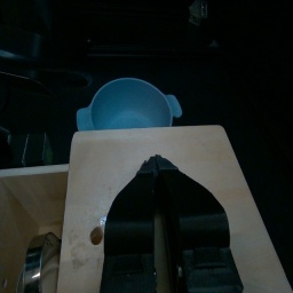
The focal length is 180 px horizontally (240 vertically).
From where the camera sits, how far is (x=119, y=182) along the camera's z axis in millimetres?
148

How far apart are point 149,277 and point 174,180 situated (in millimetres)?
45

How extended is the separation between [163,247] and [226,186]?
7.1cm

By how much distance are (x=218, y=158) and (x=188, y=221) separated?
11.0cm

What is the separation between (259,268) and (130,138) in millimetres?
127

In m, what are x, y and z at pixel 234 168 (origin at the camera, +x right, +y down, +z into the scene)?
(0.082, 0.016, 0.166)

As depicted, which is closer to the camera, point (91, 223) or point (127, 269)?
point (127, 269)

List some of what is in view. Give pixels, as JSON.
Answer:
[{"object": "blue-grey bowl", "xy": [129, 106]}]

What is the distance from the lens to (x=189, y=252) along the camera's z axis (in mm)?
72

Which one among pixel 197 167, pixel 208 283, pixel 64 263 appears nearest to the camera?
pixel 208 283

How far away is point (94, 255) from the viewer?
0.394 ft

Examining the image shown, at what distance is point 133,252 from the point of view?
0.072 m

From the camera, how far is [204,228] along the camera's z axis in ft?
0.235

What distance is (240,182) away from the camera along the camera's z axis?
160 millimetres

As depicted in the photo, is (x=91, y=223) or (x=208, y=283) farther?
(x=91, y=223)

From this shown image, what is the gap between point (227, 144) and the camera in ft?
0.590

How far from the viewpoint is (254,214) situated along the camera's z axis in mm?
146

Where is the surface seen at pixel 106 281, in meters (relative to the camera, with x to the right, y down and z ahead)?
(-0.015, 0.038, 0.066)
